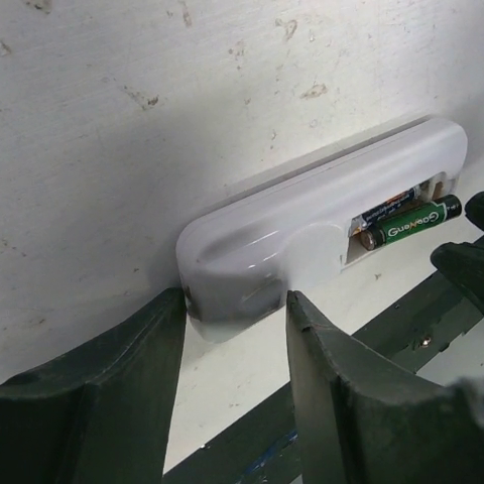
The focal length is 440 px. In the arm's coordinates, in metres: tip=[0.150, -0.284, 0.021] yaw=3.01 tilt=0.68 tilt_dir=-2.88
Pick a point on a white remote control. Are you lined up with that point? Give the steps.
White remote control: at (298, 227)
Where the gripper would land if lowered vertically: (234, 296)
Gap right in the image ≈ 0.023 m
Gap up in the image ≈ 0.022 m
Image right, in the arm's axes = (cos(yaw), sin(yaw)) = (cos(3.01), sin(3.01)) = (-0.991, 0.131)
Image up, in the arm's axes = (-sin(yaw), cos(yaw)) = (-0.131, -0.991)
Move = gap right * image right + gap up * image up = 0.023 * (-0.991, 0.131) + 0.022 * (-0.131, -0.991) = (-0.026, -0.019) m
New position = tip + move = (0.150, -0.284) + (-0.026, -0.019) = (0.124, -0.303) m
Distance to move = sqrt((-0.026)^2 + (-0.019)^2) = 0.032 m
Lined up (within 0.02 m)? 0.032 >= 0.02, so no
